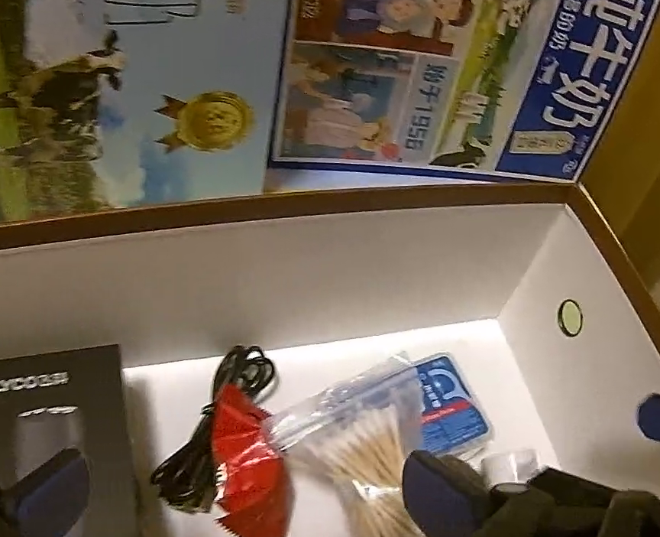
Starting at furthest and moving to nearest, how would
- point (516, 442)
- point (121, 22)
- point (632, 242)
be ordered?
point (632, 242) > point (516, 442) > point (121, 22)

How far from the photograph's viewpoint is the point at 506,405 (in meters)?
0.32

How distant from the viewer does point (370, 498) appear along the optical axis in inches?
8.78

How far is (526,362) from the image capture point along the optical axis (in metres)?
0.34

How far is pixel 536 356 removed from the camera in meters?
0.33

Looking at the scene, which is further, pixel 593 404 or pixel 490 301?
pixel 490 301

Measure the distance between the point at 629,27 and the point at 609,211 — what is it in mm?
399

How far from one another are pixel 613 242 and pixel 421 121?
0.20 metres

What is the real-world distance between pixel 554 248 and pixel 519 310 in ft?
0.18

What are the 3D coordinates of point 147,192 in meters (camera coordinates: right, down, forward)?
(-0.120, -0.052, 0.364)

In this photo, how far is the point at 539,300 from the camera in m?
0.32

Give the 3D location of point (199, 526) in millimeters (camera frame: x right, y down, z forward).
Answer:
(-60, 123, 246)

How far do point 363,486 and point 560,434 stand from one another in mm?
146

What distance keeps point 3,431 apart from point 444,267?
233mm

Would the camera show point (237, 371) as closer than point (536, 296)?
Yes

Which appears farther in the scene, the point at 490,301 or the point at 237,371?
the point at 490,301

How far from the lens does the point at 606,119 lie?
42.9 centimetres

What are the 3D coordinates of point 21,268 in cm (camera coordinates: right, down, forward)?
(-12.8, -0.2, 21.3)

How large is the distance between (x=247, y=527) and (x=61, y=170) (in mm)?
245

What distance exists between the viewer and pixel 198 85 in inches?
12.36

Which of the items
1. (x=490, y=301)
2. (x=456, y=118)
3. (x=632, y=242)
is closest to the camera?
(x=490, y=301)

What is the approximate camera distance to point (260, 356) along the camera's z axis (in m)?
0.30

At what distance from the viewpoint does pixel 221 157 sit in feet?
1.18
